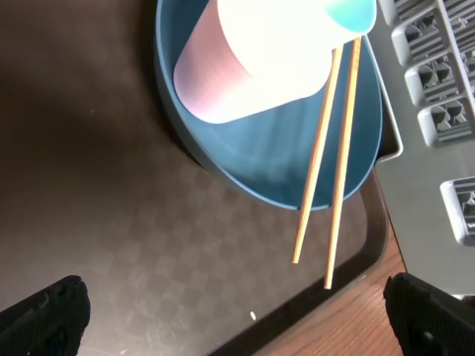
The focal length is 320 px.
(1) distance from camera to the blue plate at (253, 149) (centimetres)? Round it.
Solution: About 25 cm
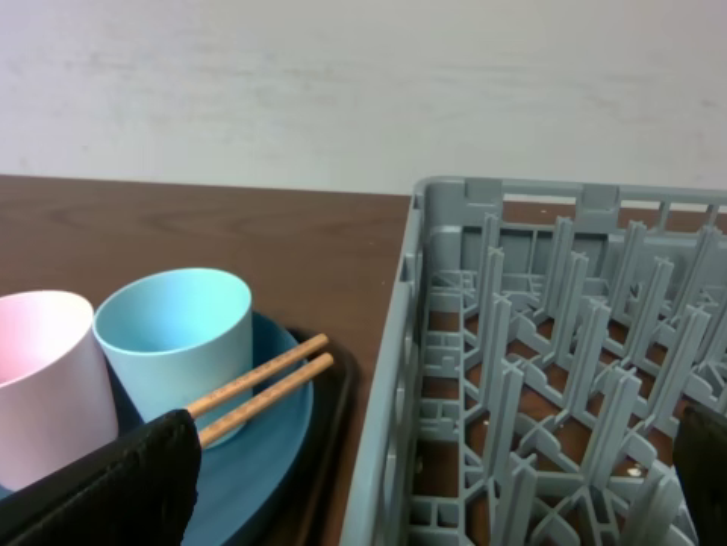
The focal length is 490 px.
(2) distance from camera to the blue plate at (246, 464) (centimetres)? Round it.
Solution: About 27 cm
